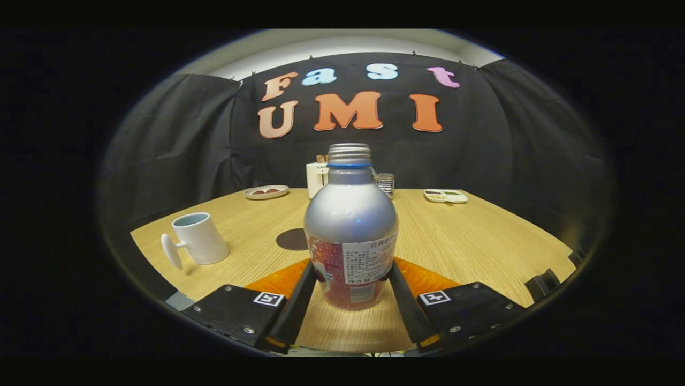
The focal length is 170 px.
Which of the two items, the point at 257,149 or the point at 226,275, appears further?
the point at 257,149

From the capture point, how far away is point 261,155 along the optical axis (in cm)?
102.0

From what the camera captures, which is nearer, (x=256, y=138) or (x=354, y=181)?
(x=354, y=181)

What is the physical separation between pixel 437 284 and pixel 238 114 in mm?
1424

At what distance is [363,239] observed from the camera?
99mm

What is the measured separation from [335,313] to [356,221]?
0.136 meters

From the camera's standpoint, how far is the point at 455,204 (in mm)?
537

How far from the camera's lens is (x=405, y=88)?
739mm

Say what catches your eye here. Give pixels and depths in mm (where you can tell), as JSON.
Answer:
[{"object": "table", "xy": [481, 242], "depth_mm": 261}, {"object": "white cup", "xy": [199, 237]}, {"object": "blue ring", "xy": [349, 165]}, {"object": "bottle", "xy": [350, 236], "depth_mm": 97}, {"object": "white container", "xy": [316, 179], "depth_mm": 667}, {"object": "dark round coaster", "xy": [291, 239], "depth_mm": 338}]

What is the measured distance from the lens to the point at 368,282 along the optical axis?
0.115m

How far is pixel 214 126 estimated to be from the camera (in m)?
0.846

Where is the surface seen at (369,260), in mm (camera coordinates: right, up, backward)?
(14, -49, -105)

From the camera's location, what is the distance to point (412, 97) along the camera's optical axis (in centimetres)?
74.5

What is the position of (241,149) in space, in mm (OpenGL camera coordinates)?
(-752, 376, -1004)

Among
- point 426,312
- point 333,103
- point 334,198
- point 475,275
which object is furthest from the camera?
point 333,103

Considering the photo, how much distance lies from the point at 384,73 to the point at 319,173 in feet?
2.602

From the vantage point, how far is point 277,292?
8.3cm

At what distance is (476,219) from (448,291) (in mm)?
442
